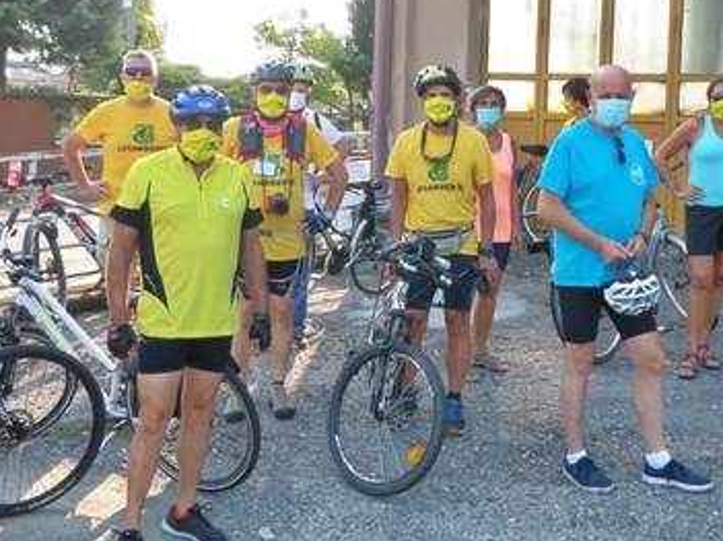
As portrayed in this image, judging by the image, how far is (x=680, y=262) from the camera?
883 centimetres

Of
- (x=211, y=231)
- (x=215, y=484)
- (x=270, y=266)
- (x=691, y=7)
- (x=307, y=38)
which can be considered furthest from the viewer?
(x=307, y=38)

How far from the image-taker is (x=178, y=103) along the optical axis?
447 centimetres

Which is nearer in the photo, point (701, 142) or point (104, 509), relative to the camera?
point (104, 509)

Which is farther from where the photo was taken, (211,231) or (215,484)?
(215,484)

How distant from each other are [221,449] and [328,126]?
10.9 ft

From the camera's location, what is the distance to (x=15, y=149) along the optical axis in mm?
24103

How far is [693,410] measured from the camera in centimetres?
660

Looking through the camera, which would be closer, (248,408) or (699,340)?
(248,408)

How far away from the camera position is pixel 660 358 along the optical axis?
521 centimetres

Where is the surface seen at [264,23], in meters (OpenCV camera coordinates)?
(-3.95, -10.10, 49.13)

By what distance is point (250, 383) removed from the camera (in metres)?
7.08

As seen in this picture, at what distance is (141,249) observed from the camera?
4.45 meters

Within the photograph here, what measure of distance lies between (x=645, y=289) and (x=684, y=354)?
2.83 metres

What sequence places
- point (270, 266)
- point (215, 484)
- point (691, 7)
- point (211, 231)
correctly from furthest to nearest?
1. point (691, 7)
2. point (270, 266)
3. point (215, 484)
4. point (211, 231)

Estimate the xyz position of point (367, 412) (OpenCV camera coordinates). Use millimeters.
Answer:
(28, 638, 5394)

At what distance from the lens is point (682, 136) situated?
23.8 ft

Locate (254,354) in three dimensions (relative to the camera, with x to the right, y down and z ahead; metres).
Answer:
(-0.63, 0.49, 7.05)

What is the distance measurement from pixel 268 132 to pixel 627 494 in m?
2.63

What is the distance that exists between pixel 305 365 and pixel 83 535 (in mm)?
2917

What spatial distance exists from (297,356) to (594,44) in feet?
16.5

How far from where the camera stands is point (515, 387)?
7108 mm

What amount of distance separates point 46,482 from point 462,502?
1.81 meters
